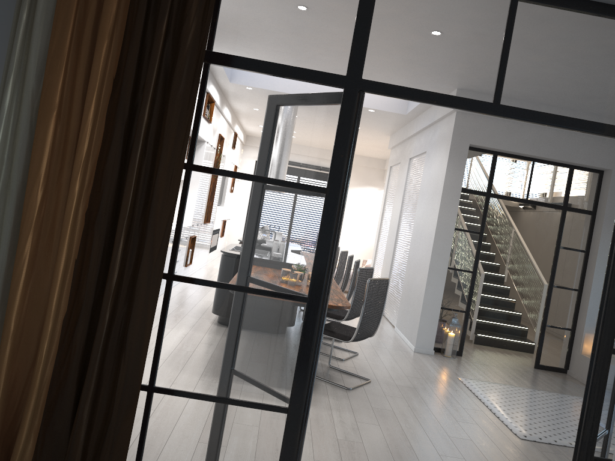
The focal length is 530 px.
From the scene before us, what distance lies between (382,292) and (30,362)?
3.43 meters

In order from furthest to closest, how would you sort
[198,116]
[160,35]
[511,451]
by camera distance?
[511,451] → [198,116] → [160,35]

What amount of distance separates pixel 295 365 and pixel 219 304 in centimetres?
45

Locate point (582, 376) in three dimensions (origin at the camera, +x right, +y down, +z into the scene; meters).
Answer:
(3.43, 2.00, 6.64)

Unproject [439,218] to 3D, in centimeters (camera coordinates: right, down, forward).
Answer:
(166, 2, 670)

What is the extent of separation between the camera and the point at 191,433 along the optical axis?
8.07ft

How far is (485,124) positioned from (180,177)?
5.50 metres

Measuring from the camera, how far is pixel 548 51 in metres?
2.49

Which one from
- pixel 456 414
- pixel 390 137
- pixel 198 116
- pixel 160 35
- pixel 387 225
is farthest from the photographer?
pixel 390 137

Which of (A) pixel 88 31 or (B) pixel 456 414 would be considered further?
(B) pixel 456 414

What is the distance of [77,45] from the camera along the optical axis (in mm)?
2147

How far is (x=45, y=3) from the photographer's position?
214 cm

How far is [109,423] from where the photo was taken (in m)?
2.03

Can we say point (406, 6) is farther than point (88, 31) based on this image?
Yes

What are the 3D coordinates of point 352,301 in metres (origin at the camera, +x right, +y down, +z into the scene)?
(0.48, 0.90, 5.69)

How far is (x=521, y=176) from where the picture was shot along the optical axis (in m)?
6.93

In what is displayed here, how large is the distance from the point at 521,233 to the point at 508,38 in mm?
10686

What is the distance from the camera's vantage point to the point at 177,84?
2.07m

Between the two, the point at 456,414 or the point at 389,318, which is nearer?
the point at 456,414

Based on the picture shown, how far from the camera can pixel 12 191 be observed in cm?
212

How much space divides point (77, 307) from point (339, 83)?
1.48m

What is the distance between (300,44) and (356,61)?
269mm

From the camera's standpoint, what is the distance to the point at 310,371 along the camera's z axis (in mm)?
2459
